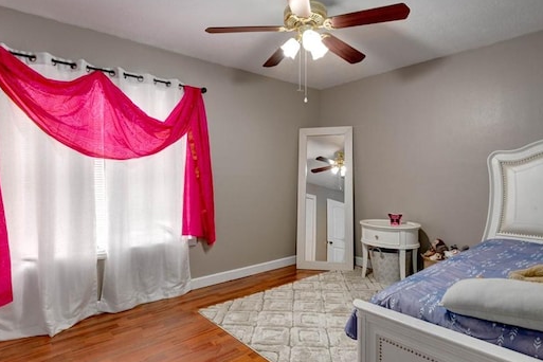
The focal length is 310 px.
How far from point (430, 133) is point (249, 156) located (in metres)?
2.12

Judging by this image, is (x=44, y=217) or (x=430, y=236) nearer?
(x=44, y=217)

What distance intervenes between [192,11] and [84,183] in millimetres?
1667

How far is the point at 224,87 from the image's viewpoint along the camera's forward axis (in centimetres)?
365

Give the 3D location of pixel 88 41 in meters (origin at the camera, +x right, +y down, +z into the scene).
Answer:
(-1.59, -1.21, 2.79)

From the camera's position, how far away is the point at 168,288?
3.14m

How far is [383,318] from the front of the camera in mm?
1455

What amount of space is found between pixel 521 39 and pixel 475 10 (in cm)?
85

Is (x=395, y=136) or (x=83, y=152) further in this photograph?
(x=395, y=136)

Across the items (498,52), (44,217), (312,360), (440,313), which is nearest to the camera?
(440,313)

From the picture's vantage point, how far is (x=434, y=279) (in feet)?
5.47

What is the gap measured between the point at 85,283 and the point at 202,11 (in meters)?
2.43

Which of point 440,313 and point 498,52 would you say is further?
point 498,52

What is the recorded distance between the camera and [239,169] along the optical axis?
12.4 ft

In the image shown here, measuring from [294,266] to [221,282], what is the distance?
111cm

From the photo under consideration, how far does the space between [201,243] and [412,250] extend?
7.75ft

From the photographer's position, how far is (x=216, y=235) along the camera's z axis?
3584 mm

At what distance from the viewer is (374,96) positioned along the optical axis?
3.94 m

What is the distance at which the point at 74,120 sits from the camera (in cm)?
259

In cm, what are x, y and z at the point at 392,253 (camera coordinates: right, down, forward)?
(134, 80, 333)

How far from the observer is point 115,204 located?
2828mm

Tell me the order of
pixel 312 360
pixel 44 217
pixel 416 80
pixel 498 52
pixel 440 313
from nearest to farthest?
pixel 440 313 → pixel 312 360 → pixel 44 217 → pixel 498 52 → pixel 416 80

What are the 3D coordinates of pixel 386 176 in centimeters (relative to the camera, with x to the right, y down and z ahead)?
(146, -6, 384)
